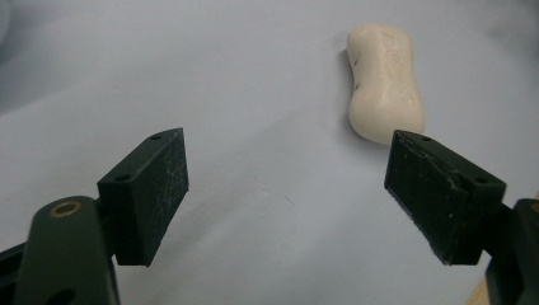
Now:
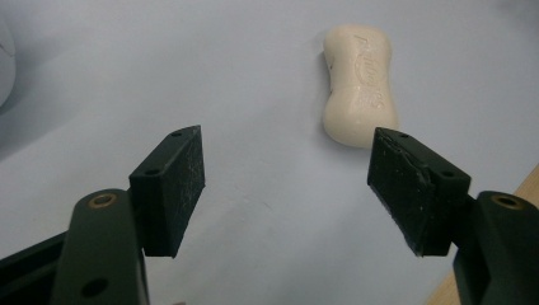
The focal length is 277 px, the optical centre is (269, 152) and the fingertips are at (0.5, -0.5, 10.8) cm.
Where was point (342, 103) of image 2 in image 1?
[372, 96]
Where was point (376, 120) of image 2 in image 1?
[407, 114]
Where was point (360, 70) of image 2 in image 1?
[389, 65]
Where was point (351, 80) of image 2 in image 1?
[381, 74]
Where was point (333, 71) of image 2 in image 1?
[359, 67]
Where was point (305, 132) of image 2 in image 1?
[327, 127]
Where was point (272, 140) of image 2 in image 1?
[293, 131]
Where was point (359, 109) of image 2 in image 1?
[390, 103]
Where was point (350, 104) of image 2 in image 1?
[381, 98]
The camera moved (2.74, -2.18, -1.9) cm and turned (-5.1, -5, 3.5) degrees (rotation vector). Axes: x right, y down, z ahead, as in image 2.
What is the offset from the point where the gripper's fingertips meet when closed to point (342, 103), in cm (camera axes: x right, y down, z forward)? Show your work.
Same point in image 1: (372, 96)
Lens distortion: small
Corrected for the turn = (372, 96) rotated by (5.1, 5, -3.5) degrees = (399, 60)
Disparity in x = 399 − 342 = 57 px
Pixels from centre = 399 − 269 = 130 px
Depth = (focal length × move right − pixels from centre × move ahead) ÷ disparity = (277 × 2.74 − 130 × (-1.9)) ÷ 57 = (758.98 − (-247)) ÷ 57 = 1005.98 ÷ 57 = 17.6 cm
Right of the camera = (x − centre x) × depth ÷ focal length = (342 − 269) × 17.6 ÷ 277 = 4.6 cm
Down from the camera = (y − centre y) × depth ÷ focal length = (103 − 152) × 17.6 ÷ 277 = -3.1 cm
Offset = (right, down, depth) − fingertips = (4.6, -3.1, 17.6) − (0.5, -0.5, 10.8) = (4.1, -2.6, 6.8) cm
Would the fingertips close on that exact spot? no
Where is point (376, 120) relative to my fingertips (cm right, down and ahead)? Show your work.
Same point in image 1: (407, 114)
Lens distortion: small
Corrected for the turn = (407, 114) rotated by (5.1, 5, -3.5) degrees = (438, 76)
Disparity in x = 438 − 376 = 62 px
Pixels from centre = 438 − 269 = 169 px
Depth = (focal length × move right − pixels from centre × move ahead) ÷ disparity = (277 × 2.74 − 169 × (-1.9)) ÷ 62 = (758.98 − (-321.1)) ÷ 62 = 1080.08 ÷ 62 = 17.4 cm
Right of the camera = (x − centre x) × depth ÷ focal length = (376 − 269) × 17.4 ÷ 277 = 6.7 cm
Down from the camera = (y − centre y) × depth ÷ focal length = (120 − 152) × 17.4 ÷ 277 = -2.0 cm
Offset = (right, down, depth) − fingertips = (6.7, -2.0, 17.4) − (0.5, -0.5, 10.8) = (6.2, -1.5, 6.6) cm
Would the fingertips close on that exact spot? no
